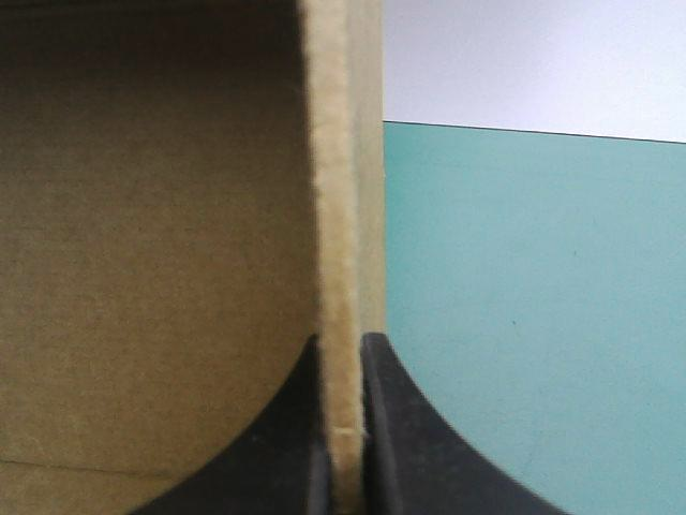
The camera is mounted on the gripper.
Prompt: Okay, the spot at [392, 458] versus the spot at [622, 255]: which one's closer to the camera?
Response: The closer one is the spot at [392, 458].

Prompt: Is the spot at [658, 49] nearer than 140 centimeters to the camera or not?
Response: Yep.

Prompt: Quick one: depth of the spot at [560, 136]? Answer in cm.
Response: Roughly 55.4 centimeters.

